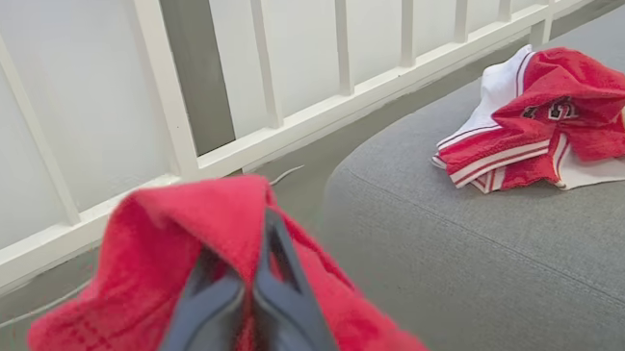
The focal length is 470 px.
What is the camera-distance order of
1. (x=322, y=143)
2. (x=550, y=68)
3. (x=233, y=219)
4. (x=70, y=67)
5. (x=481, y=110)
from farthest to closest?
1. (x=322, y=143)
2. (x=70, y=67)
3. (x=481, y=110)
4. (x=550, y=68)
5. (x=233, y=219)

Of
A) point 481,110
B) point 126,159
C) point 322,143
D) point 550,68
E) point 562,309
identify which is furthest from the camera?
point 322,143

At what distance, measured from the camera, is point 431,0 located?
4.194ft

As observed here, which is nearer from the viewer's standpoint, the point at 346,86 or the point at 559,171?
the point at 559,171

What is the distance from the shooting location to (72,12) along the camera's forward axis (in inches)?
31.76

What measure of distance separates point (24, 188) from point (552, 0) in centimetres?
150.0

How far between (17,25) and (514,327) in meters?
0.851

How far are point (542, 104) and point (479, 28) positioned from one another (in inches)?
39.62

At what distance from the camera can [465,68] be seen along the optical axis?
4.775ft

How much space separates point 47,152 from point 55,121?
0.259m

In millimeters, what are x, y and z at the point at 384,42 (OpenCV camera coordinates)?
(181, -344, 1282)

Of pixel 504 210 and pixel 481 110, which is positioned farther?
pixel 481 110

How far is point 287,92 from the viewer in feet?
3.893

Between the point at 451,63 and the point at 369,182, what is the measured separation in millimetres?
708

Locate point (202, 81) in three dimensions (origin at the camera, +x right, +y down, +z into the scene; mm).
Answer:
(-230, -200, 973)

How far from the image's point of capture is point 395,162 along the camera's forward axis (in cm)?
61.1

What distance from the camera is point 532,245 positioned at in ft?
1.574

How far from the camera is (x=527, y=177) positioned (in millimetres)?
512

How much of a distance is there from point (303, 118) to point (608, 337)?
24.72 inches

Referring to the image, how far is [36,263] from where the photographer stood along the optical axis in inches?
25.17

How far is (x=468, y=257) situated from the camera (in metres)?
0.509

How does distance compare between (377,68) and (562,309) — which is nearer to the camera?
(562,309)

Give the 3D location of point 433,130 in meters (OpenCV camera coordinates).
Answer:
(0.153, -0.058, 0.645)
